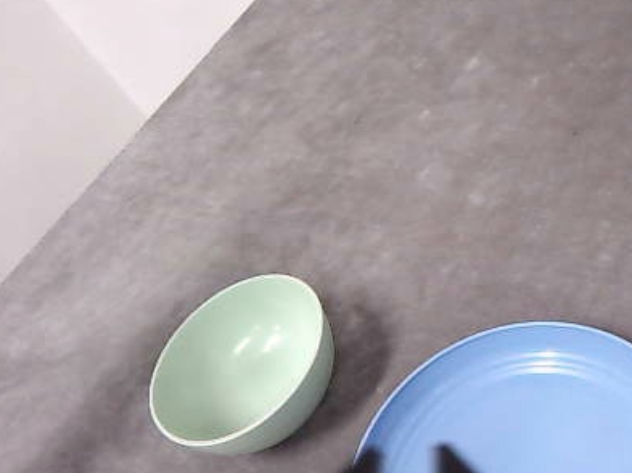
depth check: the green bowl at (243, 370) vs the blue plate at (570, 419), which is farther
green bowl
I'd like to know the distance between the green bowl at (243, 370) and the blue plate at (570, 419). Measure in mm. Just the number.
259
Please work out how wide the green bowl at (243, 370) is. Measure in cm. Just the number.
13
